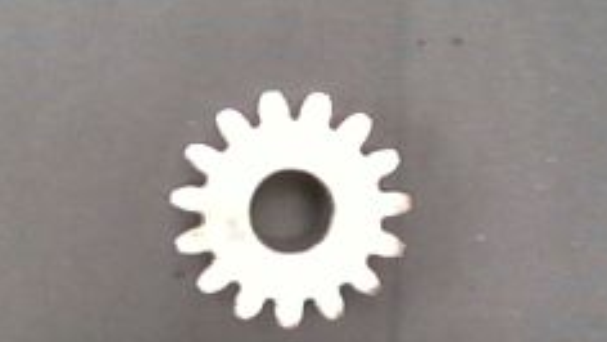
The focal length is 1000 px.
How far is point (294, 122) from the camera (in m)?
0.178
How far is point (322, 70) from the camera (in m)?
0.195
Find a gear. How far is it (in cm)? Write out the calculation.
Position in the image: (281, 145)
Opposite edges: (222, 114), (343, 284)
Size in pixels = √((343 - 222)² + (284 - 114)²) = 209 px
Physical size ≈ 3.7 cm
Depth = focal length × physical size / size in pixels = 1000 × 3.7 / 209 = 17.7 cm
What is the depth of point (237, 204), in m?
0.178
